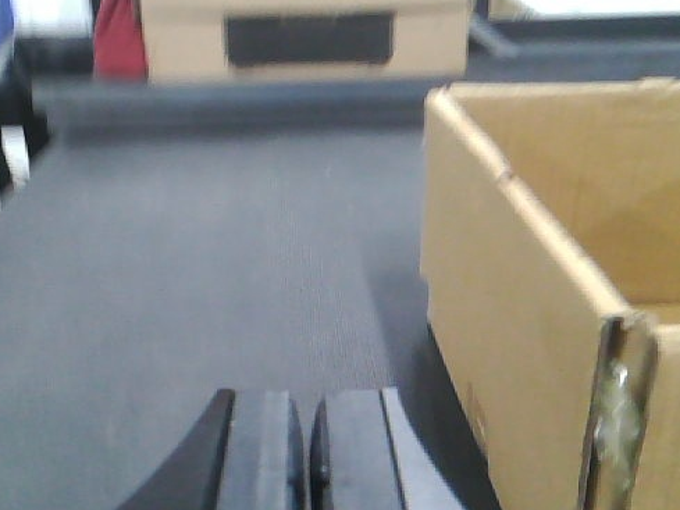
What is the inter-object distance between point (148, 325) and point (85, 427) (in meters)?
0.121

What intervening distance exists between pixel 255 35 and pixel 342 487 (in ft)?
3.057

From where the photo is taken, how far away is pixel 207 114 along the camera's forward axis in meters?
0.969

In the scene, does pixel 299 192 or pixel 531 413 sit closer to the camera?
pixel 531 413

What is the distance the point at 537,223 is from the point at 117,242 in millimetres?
501

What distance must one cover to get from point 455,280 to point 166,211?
40.8cm

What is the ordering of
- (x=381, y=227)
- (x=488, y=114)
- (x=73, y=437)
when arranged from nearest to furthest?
(x=73, y=437) < (x=488, y=114) < (x=381, y=227)

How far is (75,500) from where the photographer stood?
1.309 ft

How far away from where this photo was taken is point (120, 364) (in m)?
0.513

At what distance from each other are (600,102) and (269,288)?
30.5cm

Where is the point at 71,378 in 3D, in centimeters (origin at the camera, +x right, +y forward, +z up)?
(-19.7, 49.7, -9.1)

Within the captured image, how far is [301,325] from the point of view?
563mm

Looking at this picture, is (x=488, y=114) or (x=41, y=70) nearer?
(x=488, y=114)

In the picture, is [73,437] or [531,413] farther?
[73,437]

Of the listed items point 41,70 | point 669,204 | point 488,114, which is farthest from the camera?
point 41,70

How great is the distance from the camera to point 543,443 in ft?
1.016

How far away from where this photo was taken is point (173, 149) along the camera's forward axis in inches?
35.93

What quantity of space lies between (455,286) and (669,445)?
217 mm

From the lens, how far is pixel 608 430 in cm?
24.9

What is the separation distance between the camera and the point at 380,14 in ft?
3.139

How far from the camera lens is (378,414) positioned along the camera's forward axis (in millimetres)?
98

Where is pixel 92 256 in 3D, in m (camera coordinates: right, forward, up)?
(-0.243, 0.662, -0.001)

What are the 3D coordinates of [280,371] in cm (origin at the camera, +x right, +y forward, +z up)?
(-4.4, 51.0, -8.7)
